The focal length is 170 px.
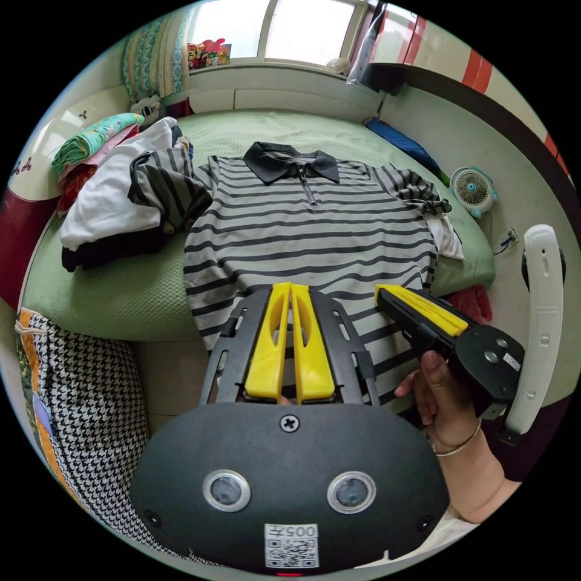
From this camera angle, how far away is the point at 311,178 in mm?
366

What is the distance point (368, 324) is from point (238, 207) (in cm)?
30.7

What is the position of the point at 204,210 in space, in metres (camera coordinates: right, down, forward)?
(-0.162, -0.156, 0.264)

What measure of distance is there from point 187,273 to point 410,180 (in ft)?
1.934

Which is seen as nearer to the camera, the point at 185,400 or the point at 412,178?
the point at 412,178

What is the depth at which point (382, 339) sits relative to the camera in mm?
159

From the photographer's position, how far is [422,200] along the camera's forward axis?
340 mm

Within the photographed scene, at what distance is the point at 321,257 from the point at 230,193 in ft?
0.781

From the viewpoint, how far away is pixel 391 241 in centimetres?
30.5

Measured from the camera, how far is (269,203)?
1.021ft

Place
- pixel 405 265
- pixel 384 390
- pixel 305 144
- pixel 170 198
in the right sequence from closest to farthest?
pixel 384 390 → pixel 170 198 → pixel 405 265 → pixel 305 144

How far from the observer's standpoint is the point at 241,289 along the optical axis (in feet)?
0.756

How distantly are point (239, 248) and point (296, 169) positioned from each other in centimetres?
26.6

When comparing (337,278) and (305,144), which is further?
(305,144)

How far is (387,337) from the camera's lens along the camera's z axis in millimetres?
160

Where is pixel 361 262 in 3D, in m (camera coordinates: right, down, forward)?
(0.121, -0.058, 0.280)

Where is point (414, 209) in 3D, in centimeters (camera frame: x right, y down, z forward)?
(30.3, -21.4, 32.4)

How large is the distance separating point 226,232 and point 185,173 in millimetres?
167

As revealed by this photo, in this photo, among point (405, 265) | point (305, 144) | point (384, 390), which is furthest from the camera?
point (305, 144)

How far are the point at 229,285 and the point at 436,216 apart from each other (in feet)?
1.757

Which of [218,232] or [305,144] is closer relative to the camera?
[218,232]

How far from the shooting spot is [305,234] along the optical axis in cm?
28.4

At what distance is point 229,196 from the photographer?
0.995 ft
